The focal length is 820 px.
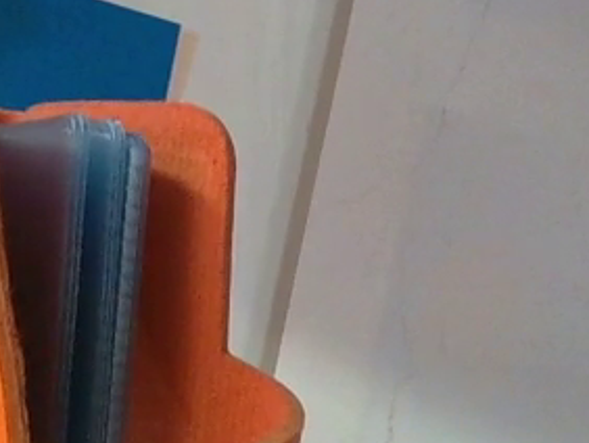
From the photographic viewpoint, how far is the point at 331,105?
2.425ft

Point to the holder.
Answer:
[178,322]

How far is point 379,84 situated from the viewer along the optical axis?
637 millimetres

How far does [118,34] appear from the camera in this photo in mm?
693

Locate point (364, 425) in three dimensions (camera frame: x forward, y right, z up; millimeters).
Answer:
(542, 47, -137)

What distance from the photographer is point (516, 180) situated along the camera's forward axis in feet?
1.488

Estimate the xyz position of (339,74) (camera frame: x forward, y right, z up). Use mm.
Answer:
(708, 38, 123)

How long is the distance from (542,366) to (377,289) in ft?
0.595

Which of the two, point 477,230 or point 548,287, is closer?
point 548,287

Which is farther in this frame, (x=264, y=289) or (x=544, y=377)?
(x=264, y=289)

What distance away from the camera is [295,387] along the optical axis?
656 mm

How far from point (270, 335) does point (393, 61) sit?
0.895 feet

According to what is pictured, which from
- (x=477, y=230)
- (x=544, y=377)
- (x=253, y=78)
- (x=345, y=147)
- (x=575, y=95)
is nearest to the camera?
(x=544, y=377)

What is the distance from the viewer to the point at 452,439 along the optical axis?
45.2cm

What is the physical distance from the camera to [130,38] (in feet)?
2.287

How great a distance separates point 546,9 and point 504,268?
14.6cm

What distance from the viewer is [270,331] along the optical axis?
2.461 feet

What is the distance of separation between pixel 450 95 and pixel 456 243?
0.346ft
